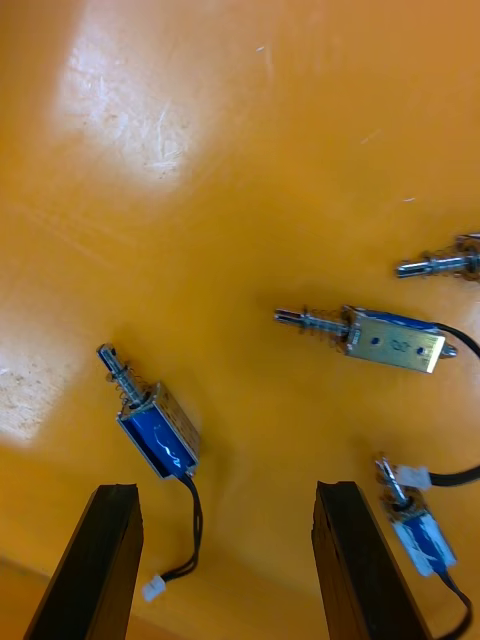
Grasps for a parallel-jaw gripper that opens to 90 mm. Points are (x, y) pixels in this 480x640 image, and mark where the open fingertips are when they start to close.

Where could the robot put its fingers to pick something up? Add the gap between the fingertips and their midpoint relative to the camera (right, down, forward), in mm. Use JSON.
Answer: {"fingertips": [[339, 377], [364, 272]], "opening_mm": 37, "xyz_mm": [41, 6, 132]}

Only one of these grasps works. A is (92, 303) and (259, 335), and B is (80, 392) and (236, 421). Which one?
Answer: B

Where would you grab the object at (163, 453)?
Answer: [[119, 448], [212, 403]]

